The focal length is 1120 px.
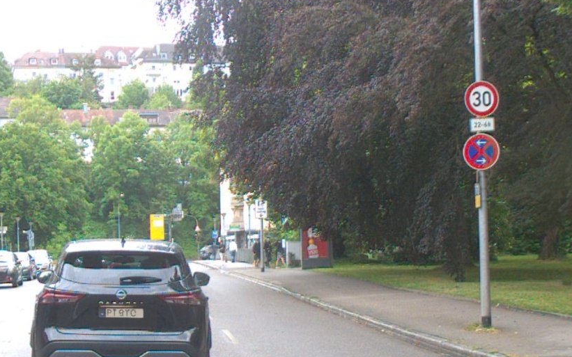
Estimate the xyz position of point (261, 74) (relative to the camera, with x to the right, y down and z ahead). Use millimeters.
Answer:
(-1017, -4075, 46964)

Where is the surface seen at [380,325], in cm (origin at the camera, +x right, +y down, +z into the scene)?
(191, 287, 2322)

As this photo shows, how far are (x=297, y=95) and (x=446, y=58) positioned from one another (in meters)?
11.3

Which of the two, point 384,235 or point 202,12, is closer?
point 202,12

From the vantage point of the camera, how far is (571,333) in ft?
58.6

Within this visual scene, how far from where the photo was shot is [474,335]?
1847 centimetres

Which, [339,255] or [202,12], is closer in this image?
[202,12]

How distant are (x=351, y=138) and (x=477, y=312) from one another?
12.1 meters

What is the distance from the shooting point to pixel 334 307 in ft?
94.6

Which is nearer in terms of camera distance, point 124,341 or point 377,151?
point 124,341

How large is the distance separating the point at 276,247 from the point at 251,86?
935 inches

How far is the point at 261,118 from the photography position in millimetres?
40391

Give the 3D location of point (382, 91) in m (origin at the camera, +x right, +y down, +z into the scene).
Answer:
(2.67, -2.29, 31.87)

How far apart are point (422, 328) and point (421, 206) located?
47.2 ft

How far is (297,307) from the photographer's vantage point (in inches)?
1173

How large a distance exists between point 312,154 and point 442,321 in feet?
49.2

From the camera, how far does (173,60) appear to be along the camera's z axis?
46258 mm

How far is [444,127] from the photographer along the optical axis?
38995 millimetres

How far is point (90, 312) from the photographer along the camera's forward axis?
1040 centimetres

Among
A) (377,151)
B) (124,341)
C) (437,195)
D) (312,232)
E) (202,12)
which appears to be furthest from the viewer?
(312,232)

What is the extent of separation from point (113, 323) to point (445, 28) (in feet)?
51.2

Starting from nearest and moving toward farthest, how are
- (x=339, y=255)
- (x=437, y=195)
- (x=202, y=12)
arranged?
(x=437, y=195) → (x=202, y=12) → (x=339, y=255)

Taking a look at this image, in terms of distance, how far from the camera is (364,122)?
109 ft
